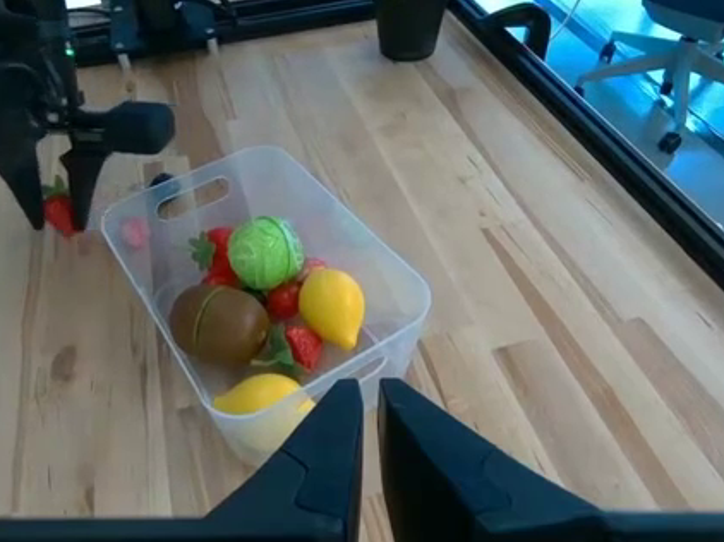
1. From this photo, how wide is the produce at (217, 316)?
Just about 0.065m.
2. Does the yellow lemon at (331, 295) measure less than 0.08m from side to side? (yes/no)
Yes
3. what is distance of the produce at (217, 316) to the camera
That's 0.354m.
